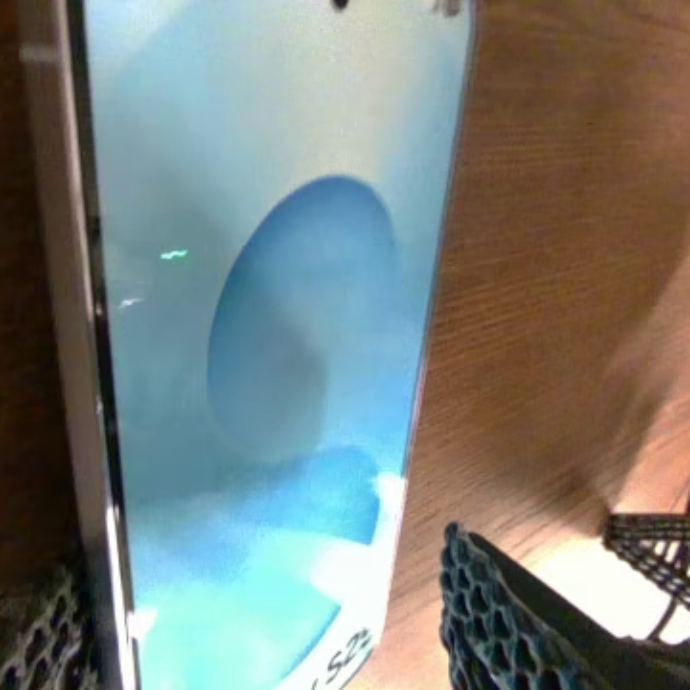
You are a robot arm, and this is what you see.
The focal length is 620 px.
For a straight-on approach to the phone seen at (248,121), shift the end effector 3 millimetres to the left and 63 millimetres up.
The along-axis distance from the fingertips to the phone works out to 10 millimetres.
